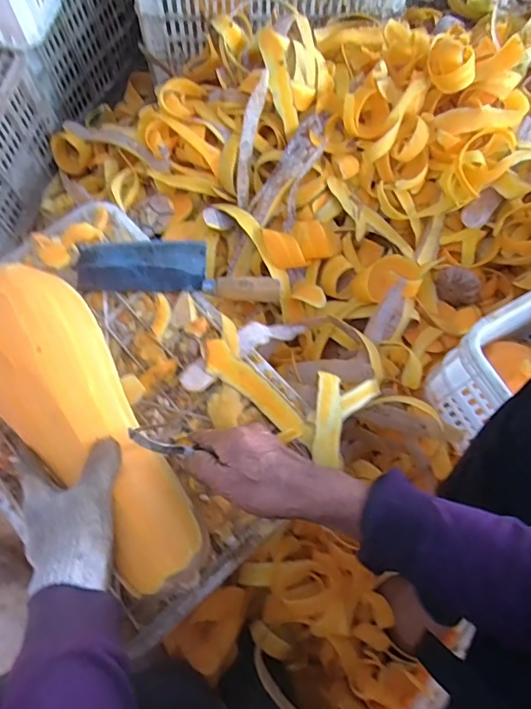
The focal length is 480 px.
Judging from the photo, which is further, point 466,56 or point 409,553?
point 466,56

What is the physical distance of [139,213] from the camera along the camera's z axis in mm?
823

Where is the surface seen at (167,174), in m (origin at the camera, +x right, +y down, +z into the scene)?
(-0.167, -0.307, 0.819)

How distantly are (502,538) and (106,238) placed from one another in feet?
1.946

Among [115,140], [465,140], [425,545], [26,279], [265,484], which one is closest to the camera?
[425,545]

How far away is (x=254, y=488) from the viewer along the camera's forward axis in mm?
420

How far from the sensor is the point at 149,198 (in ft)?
2.734

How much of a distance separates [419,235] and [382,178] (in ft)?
0.365

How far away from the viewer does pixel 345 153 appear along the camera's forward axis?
792mm

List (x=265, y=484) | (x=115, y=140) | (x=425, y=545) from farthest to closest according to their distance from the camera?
(x=115, y=140) → (x=265, y=484) → (x=425, y=545)

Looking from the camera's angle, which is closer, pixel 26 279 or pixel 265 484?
pixel 265 484

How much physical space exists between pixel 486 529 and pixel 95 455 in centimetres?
34.0

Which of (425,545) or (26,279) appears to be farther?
(26,279)

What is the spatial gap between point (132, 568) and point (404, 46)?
0.844 meters

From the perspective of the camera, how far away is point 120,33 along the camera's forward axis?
3.461 ft

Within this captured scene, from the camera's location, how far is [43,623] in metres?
0.365

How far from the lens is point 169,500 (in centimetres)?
47.3

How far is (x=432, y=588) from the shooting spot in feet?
1.249

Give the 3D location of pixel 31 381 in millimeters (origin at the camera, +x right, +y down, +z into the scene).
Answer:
(-231, 27, 472)

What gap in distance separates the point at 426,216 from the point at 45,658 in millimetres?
776

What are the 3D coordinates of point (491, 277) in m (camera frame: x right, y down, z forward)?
(0.401, -0.136, 0.850)

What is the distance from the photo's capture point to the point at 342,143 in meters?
0.796

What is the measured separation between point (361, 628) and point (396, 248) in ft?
1.921
